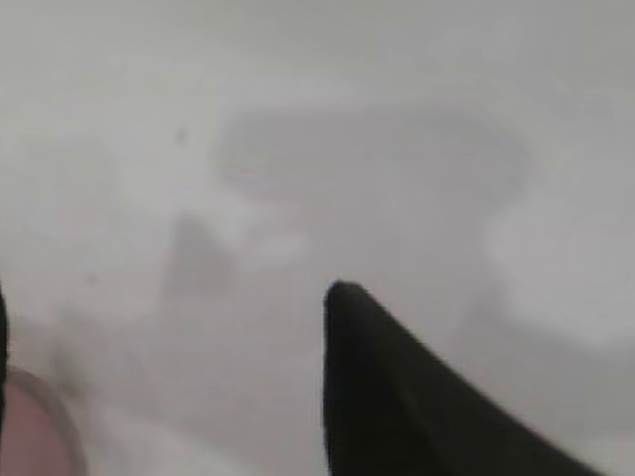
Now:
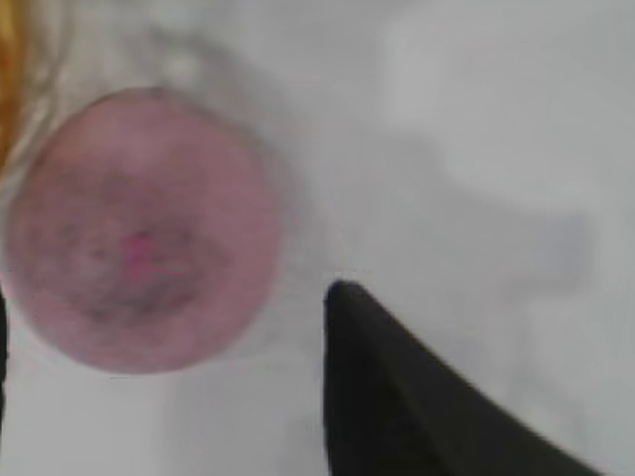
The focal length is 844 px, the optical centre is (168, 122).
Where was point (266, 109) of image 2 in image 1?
[52, 356]
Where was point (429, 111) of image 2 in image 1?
[176, 321]
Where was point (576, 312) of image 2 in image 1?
hidden
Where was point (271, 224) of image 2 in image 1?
[50, 455]
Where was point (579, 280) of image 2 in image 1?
hidden
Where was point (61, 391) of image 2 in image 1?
out of view
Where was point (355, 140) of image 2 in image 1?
[126, 362]
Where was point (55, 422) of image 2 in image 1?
out of view
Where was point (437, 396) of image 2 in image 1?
on the gripper
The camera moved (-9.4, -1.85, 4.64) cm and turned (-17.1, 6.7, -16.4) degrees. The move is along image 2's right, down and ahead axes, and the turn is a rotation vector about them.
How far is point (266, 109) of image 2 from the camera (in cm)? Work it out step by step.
In image 1: (52, 356)
Lens distortion: small
Without the rotation = (52, 356) rotated by (17.1, -6.7, 16.4) degrees = (-71, 48)
Parallax in x = -71 - 266 = -337 px
Pixels from centre = -71 - 168 = -239 px
Depth = (focal length * move right - pixels from centre * move ahead) / parallax = (844 * (-9.4) - (-239) * 4.64) / (-337) = (-7933.6 - (-1108.96)) / (-337) = -6824.64 / (-337) = 20.3 cm
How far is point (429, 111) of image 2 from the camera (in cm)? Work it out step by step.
In image 1: (176, 321)
Lens distortion: small
Without the rotation = (176, 321) rotated by (17.1, -6.7, 16.4) degrees = (58, 49)
Parallax in x = 58 - 429 = -371 px
Pixels from centre = 58 - 168 = -110 px
Depth = (focal length * move right - pixels from centre * move ahead) / parallax = (844 * (-9.4) - (-110) * 4.64) / (-371) = (-7933.6 - (-510.4)) / (-371) = -7423.2 / (-371) = 20.0 cm
